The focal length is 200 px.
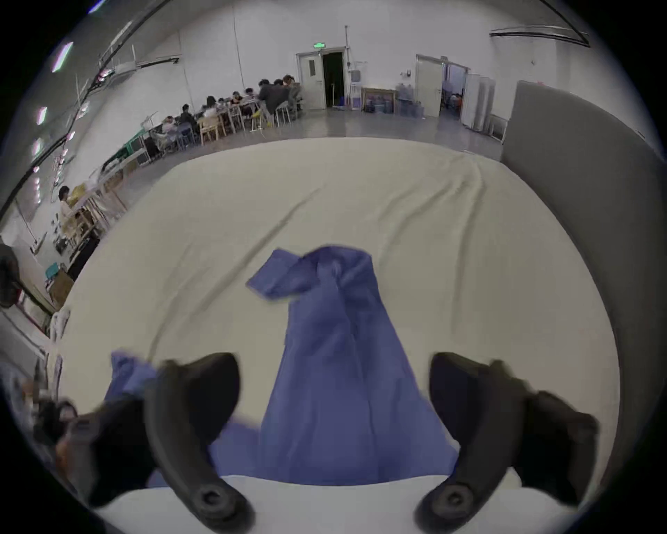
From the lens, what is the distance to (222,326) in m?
0.248

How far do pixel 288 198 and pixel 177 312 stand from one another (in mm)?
341

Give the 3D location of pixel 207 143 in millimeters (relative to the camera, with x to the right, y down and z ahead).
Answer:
(-3257, -3202, 3765)

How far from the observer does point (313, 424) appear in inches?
6.39

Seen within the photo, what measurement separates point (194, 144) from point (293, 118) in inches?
116.71

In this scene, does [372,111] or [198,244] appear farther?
[372,111]

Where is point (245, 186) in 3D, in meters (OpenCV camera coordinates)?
(-0.260, -0.240, 0.519)

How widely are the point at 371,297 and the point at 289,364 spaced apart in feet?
0.438

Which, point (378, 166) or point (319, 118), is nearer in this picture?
point (378, 166)

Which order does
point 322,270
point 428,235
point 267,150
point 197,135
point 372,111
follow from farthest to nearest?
point 372,111 > point 197,135 > point 267,150 > point 428,235 > point 322,270

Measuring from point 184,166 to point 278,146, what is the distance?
0.652m

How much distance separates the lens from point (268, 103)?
310.4cm

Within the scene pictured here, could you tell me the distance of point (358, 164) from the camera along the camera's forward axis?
558 millimetres

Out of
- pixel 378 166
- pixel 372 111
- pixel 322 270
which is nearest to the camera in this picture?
pixel 322 270

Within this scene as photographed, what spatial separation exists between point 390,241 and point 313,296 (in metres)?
0.168

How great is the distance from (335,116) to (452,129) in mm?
3022

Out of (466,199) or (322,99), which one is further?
(322,99)

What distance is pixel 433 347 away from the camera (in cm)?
21.3

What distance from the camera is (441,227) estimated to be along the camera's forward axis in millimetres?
352

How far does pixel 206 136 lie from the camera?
148.64 inches

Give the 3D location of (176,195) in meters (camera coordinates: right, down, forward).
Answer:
(-0.616, -0.283, 0.582)

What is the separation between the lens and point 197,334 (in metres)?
0.240

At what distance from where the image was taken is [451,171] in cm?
53.3
